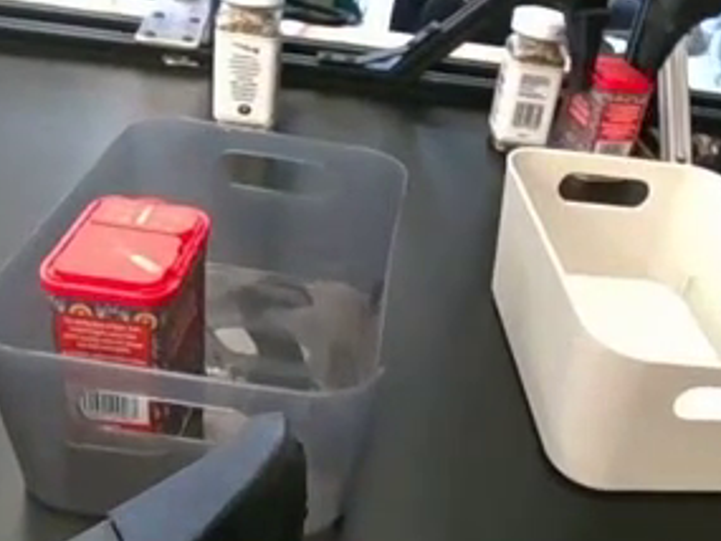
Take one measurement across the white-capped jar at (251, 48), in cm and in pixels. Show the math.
Real size ≈ 4.4 cm
Edge pixels: (216, 47), (279, 50)
Size in pixels = sqrt((279 - 216)^2 + (50 - 47)^2) = 63 px
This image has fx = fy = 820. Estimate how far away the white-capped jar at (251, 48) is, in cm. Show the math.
Distance from the camera = focal length * real size / size in pixels = 820 * 4.4 / 63 = 57.3 cm
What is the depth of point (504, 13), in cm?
71.4
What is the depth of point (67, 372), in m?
0.257
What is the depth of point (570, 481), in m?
0.370
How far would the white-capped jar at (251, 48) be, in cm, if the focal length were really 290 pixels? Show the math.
Distance from the camera = focal length * real size / size in pixels = 290 * 4.4 / 63 = 20.3 cm
